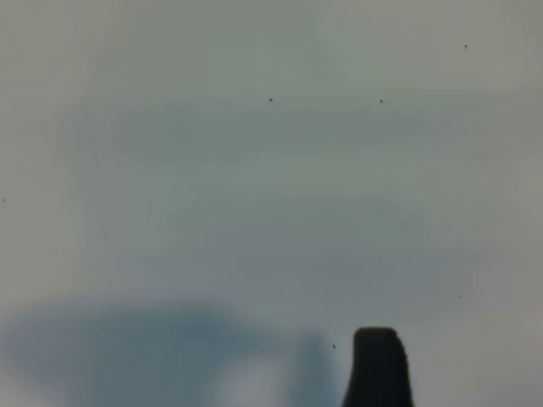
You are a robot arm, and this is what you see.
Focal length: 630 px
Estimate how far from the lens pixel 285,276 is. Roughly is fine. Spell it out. Thirteen inches
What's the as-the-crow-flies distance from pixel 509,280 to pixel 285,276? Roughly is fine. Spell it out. Four inches
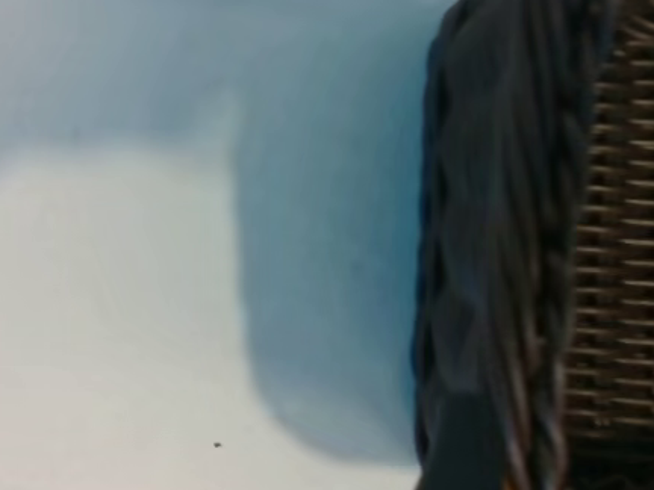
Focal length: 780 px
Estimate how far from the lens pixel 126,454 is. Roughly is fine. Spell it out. Nine inches
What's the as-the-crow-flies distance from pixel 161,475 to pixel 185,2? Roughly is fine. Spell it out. Five inches
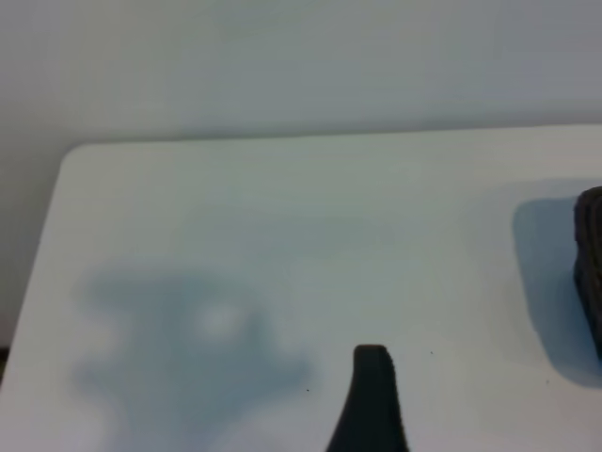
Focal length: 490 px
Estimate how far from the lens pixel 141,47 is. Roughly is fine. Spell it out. Twenty inches
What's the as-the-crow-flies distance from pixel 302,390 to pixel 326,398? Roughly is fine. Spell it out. One inch
